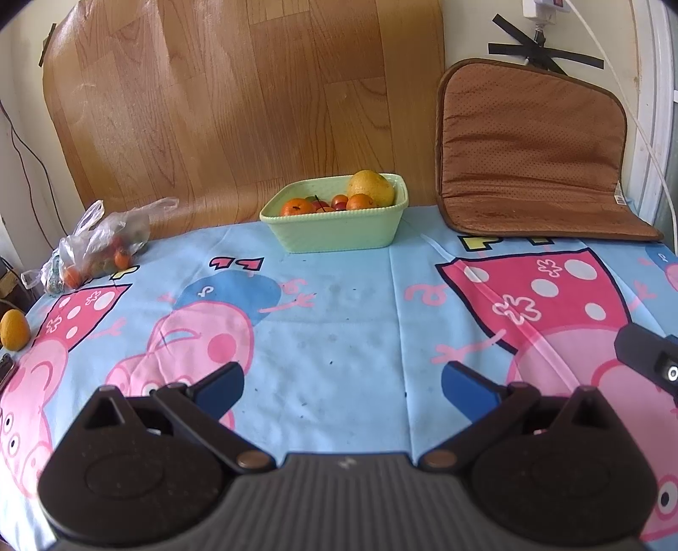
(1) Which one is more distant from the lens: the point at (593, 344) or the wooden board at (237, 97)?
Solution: the wooden board at (237, 97)
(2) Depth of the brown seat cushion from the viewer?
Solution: around 41.1cm
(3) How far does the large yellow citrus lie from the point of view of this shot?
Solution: around 40.2cm
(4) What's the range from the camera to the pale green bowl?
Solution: around 33.7cm
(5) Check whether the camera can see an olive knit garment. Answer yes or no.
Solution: no
